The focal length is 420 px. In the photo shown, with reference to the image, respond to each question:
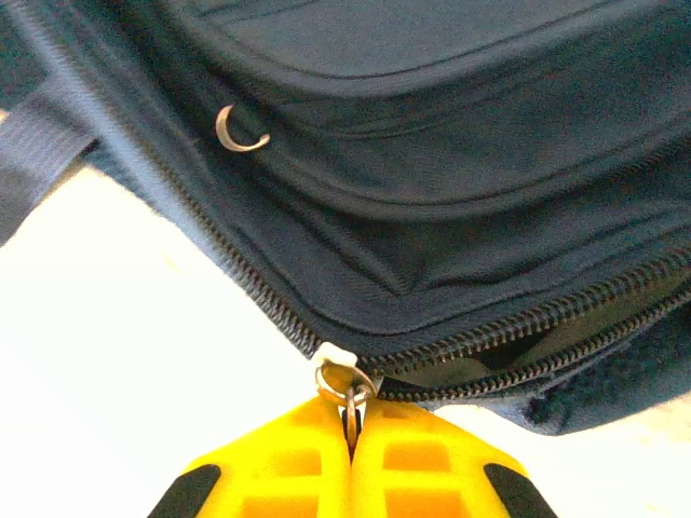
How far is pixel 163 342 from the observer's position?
168 millimetres

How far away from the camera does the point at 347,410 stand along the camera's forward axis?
82 mm

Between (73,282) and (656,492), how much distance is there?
24.6 cm

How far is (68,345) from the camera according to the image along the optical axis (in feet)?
0.55

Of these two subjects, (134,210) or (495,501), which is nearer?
(495,501)

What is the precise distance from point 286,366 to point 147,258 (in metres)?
0.07

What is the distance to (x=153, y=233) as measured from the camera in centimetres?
17.2

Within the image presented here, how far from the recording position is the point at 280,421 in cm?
7.9

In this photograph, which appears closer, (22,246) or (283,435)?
(283,435)

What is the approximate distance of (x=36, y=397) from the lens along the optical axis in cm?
16.5

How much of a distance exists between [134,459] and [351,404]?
0.415 ft

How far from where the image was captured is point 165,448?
0.538 feet

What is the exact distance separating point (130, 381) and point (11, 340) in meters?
0.05

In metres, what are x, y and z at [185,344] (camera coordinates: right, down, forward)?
(-0.065, 0.034, 0.168)

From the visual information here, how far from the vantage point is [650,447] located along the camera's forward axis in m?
0.17

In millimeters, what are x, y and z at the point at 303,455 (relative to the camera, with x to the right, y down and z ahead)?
(-7, 33, 71)

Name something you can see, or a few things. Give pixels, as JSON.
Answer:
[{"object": "zip", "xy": [544, 366]}]
